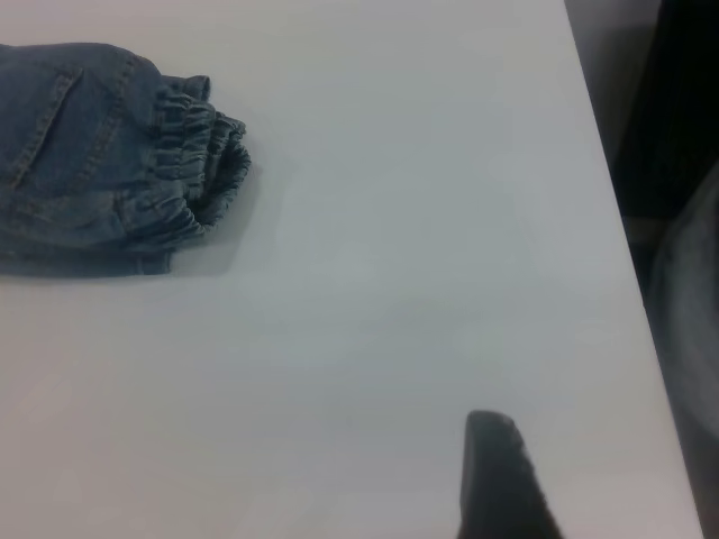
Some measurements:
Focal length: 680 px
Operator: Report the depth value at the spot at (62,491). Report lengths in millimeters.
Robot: Looks like 406 mm.
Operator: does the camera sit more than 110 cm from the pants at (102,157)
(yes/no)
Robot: No.
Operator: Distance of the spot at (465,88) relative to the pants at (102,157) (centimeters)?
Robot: 29.4 cm
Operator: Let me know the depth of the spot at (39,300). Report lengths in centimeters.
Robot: About 47.9 cm from the camera.
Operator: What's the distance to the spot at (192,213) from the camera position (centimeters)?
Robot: The depth is 47.1 cm.
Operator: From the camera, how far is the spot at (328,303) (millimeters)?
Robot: 467 mm or so.
